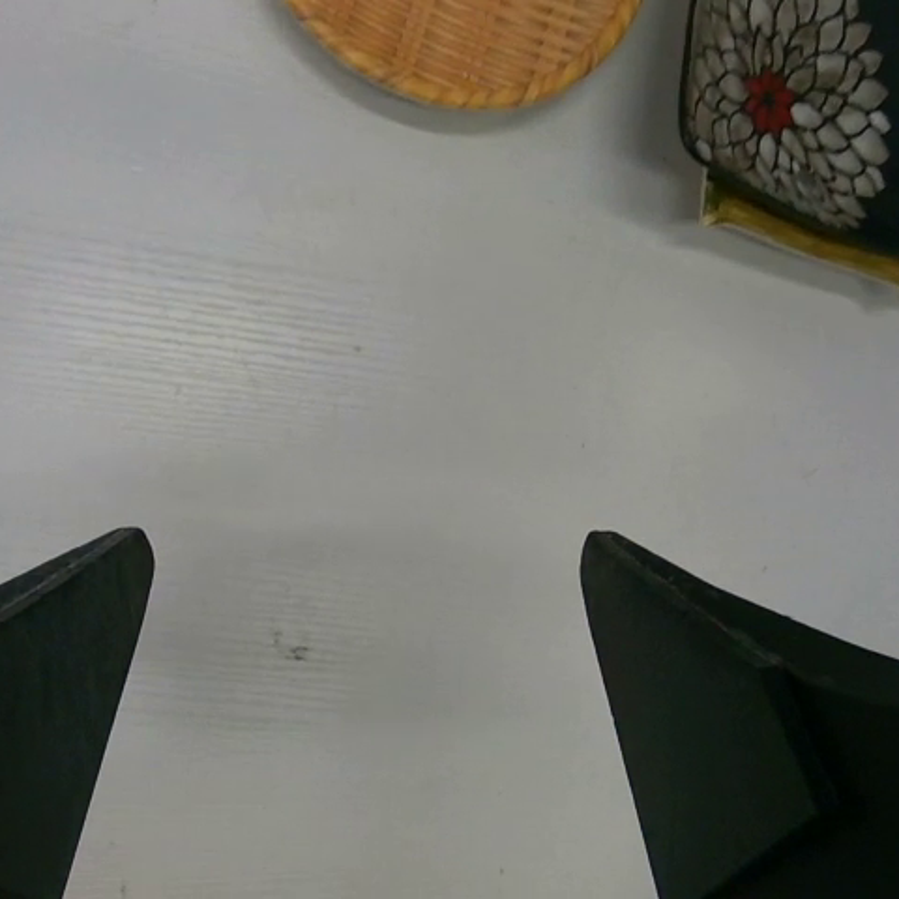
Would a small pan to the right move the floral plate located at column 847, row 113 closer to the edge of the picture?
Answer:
no
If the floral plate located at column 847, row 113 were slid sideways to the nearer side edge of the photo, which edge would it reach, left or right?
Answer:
right
